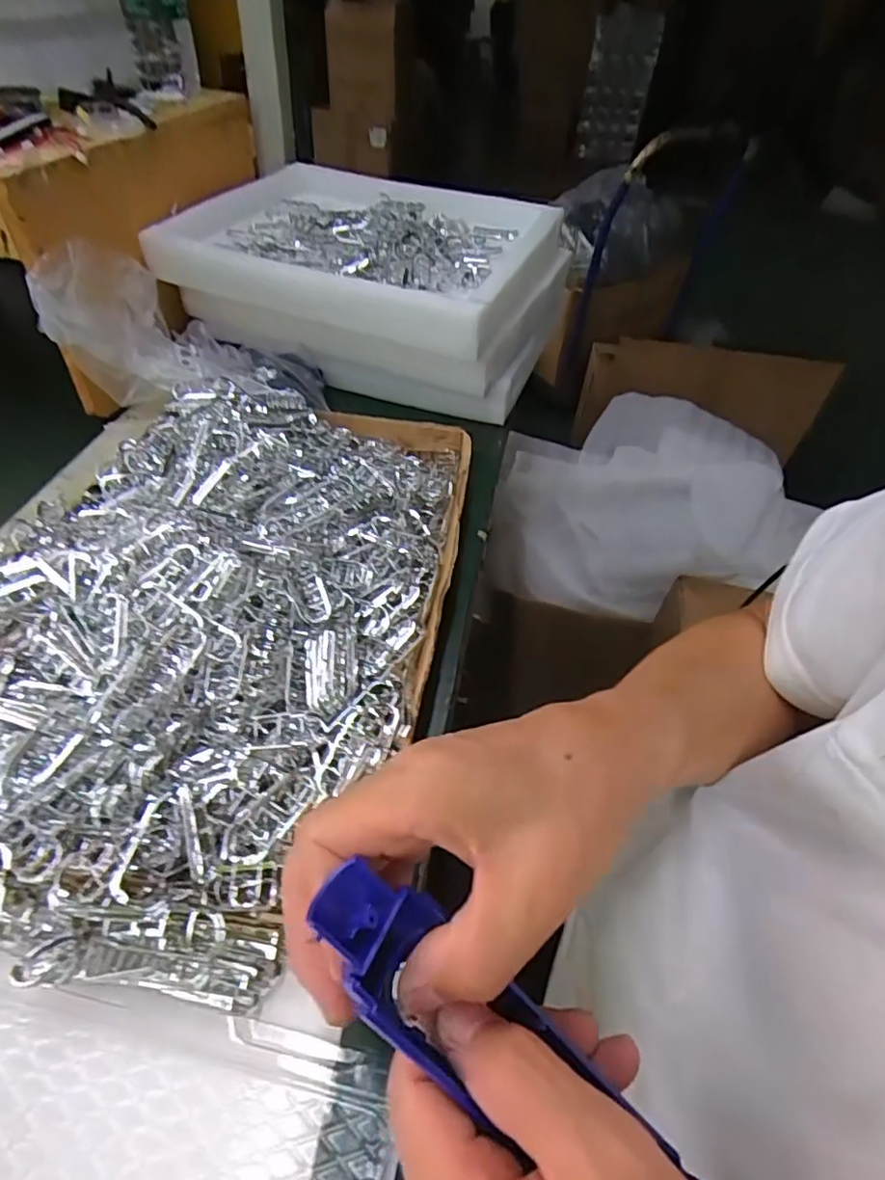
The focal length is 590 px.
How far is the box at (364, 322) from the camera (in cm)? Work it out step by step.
Edges: (141, 248), (558, 322)
Real size ~ 48.0 cm
Size in pixels = sqrt((558 - 141)**2 + (322 - 248)**2) = 424 px
Depth = focal length * real size / size in pixels = 590 * 48.0 / 424 = 66.8 cm
